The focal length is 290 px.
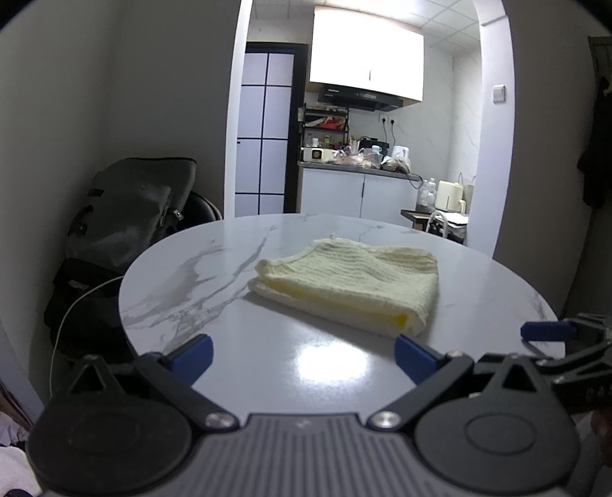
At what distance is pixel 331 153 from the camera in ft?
6.837

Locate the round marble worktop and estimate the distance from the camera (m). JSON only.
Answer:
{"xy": [306, 367], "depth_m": 0.177}

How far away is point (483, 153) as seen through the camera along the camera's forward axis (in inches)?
43.65

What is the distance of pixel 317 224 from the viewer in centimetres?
53.9

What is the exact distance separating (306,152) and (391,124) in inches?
39.46

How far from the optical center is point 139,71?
0.686m

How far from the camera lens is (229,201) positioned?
1.024 metres

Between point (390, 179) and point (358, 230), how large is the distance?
1808mm

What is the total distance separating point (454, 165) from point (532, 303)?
8.918ft

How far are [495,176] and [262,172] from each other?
2043 mm

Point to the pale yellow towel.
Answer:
(346, 285)

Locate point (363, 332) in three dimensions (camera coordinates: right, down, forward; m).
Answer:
(0.047, 0.050, 0.218)

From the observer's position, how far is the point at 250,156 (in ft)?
8.143

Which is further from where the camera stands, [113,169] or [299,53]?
[299,53]

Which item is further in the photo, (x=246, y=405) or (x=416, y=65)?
(x=416, y=65)

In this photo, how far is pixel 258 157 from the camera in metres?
2.492

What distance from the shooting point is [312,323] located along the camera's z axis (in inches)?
8.93

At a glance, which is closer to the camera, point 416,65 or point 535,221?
point 535,221

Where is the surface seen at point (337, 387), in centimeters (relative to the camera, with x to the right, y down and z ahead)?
(2.1, 7.2, 16.2)
